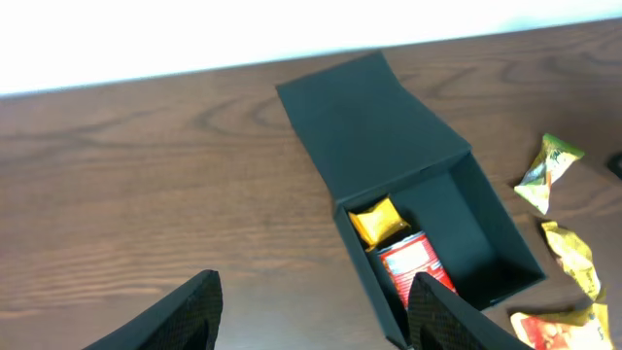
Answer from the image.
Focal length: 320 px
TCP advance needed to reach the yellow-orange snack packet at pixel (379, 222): 0.297 meters
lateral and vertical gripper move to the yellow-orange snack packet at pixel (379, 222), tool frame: 0.093 meters right, 0.181 meters down
